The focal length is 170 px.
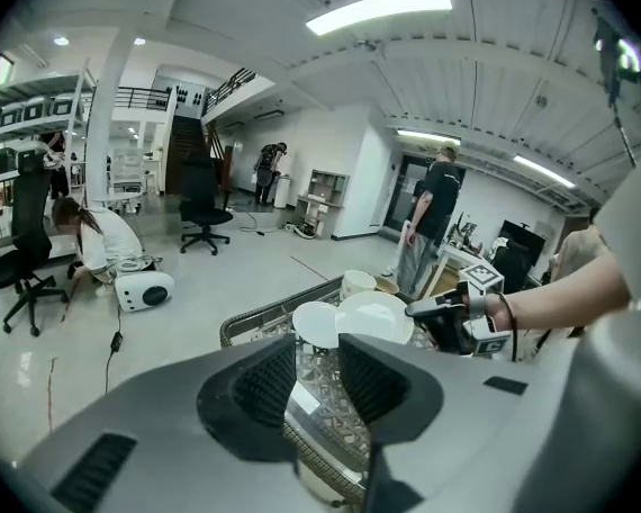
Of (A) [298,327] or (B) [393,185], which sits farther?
(B) [393,185]

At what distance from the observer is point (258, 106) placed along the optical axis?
3.405m

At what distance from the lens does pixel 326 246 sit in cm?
299.9

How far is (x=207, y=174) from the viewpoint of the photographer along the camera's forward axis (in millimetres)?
1741

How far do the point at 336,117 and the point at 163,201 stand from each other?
12.352 ft

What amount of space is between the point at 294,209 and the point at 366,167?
6.346ft

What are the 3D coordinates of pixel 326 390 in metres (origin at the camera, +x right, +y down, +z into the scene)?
(0.014, 0.257, 0.278)

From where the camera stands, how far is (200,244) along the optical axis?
75.07 inches

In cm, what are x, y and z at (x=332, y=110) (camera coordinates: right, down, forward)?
(27.7, -310.1, 291.6)

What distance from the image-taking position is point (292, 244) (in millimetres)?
2700

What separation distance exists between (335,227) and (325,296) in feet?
9.779

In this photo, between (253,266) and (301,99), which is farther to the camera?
(301,99)

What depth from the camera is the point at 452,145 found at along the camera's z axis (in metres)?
1.158

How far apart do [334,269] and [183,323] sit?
175.8cm

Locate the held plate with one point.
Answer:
[379, 318]

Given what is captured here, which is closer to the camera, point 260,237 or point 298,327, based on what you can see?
point 298,327

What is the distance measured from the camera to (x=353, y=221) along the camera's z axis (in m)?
3.679

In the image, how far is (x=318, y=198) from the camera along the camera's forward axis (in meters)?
3.265
